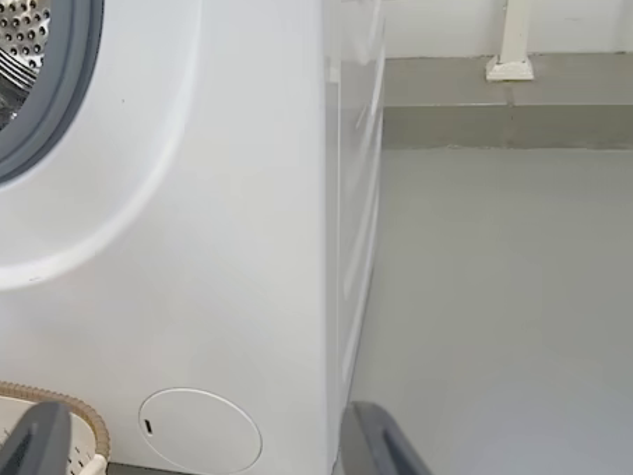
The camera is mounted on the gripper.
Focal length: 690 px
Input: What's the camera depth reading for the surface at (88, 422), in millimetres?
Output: 513 millimetres.
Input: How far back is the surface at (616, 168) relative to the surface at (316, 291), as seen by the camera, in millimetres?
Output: 644 millimetres.
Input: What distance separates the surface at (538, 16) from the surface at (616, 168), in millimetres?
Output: 312 millimetres.
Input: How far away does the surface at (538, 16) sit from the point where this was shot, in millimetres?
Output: 1256 millimetres.
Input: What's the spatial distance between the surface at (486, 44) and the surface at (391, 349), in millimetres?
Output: 663 millimetres.
